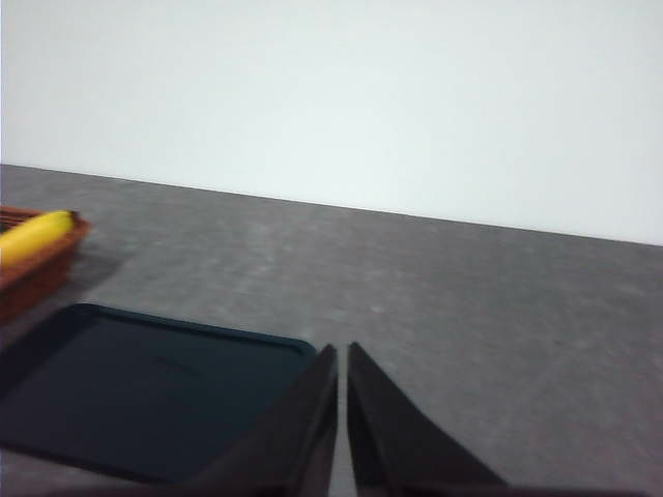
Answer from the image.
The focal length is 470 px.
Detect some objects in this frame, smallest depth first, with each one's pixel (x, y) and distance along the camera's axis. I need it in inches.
black tray: [127, 395]; 14.9 in
brown basket: [24, 285]; 17.9 in
yellow banana: [25, 239]; 18.8 in

